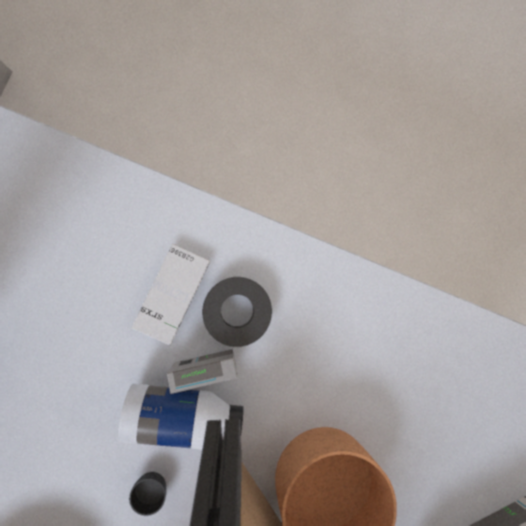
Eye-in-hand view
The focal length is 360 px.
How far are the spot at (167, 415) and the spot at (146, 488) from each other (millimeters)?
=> 97 millimeters
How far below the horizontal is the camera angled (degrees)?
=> 84 deg
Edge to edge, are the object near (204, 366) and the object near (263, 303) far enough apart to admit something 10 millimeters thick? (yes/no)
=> No
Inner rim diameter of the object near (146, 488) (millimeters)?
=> 30 millimeters
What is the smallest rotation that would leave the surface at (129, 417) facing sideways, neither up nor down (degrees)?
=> 79 deg
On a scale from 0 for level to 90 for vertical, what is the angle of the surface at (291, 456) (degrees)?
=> 89 deg
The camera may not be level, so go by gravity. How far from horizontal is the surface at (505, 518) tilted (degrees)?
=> 90 deg
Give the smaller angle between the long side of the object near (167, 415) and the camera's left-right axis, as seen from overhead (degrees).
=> 8 deg
